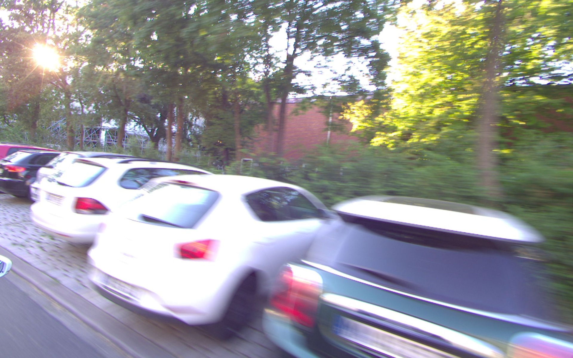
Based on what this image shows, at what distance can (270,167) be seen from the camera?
869cm

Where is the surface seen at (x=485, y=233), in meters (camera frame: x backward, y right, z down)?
(-1.53, 1.03, 0.23)

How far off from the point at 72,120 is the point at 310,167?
50.5 feet

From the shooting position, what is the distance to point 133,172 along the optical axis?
4.66 metres

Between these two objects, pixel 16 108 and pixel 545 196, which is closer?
pixel 545 196

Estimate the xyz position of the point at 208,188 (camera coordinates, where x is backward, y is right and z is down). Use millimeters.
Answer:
(-2825, -765, 13)

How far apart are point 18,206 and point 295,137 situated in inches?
883

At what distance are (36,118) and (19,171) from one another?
651 inches

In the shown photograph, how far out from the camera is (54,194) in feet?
14.3

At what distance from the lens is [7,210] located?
692 cm

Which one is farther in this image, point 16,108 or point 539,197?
point 16,108

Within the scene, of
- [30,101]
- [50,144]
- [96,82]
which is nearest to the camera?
[96,82]

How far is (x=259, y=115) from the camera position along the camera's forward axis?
1103 centimetres

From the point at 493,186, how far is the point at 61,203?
6671mm

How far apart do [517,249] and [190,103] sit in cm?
1035

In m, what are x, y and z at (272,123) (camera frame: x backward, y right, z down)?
(-9.56, -0.51, -1.98)

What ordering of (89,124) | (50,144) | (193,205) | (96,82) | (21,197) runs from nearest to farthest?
(193,205), (21,197), (96,82), (89,124), (50,144)

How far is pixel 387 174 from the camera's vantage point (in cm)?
702

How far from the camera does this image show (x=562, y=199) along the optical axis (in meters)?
4.52

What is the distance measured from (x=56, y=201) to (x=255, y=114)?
722 cm

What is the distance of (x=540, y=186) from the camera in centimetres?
467

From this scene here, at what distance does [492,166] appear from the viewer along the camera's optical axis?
492 centimetres

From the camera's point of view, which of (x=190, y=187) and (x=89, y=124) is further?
(x=89, y=124)
